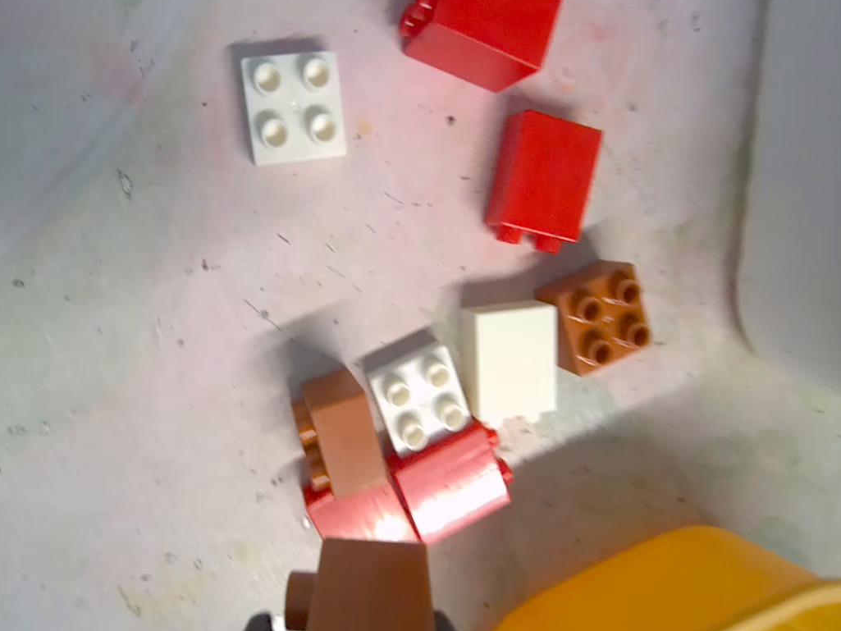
1. Right or left: which direction should I push the white square brick seen at (x=291, y=82) to close its gap with the photo's centre line?
right
2. To keep a napkin apart from the white square brick seen at (x=291, y=82), which side of the photo, right or left, should it be placed on?
right
